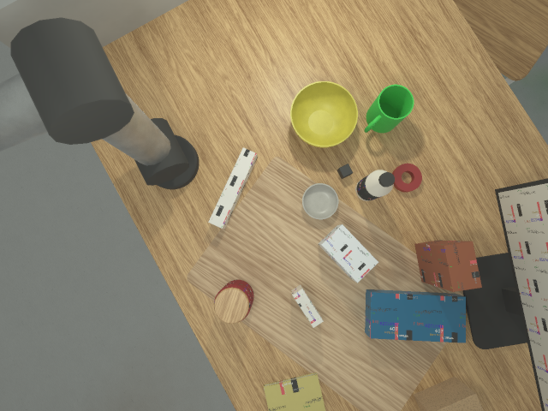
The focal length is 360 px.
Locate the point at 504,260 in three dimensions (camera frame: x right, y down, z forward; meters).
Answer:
(0.570, 0.136, 0.897)

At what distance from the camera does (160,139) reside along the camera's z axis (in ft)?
2.293

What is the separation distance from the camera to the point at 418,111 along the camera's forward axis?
37.01 inches

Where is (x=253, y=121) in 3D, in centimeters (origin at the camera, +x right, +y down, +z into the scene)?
(-5.4, -21.8, 94.2)

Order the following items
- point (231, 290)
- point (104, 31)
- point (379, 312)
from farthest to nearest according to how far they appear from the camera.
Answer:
1. point (104, 31)
2. point (379, 312)
3. point (231, 290)

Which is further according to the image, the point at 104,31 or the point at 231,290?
the point at 104,31

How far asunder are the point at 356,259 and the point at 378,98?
0.372m

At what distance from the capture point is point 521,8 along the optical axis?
4.752 feet

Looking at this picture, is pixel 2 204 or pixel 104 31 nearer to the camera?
pixel 104 31

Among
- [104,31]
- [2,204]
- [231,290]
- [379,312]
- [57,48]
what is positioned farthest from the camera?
[2,204]

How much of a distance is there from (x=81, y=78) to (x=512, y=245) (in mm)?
877

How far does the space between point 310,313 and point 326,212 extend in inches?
9.77

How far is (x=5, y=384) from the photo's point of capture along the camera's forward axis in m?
1.791

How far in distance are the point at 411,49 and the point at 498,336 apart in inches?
29.75

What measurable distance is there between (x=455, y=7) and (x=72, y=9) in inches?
37.28

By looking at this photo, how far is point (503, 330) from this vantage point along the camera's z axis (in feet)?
2.899

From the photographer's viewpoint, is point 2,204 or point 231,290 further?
point 2,204

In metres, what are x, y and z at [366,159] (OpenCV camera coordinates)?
(0.236, -0.117, 0.931)

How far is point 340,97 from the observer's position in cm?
90.6

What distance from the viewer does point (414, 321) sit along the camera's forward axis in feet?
2.774

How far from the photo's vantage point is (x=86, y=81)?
1.363 ft

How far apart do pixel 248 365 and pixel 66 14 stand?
91.4cm

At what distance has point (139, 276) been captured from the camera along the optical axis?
6.002ft
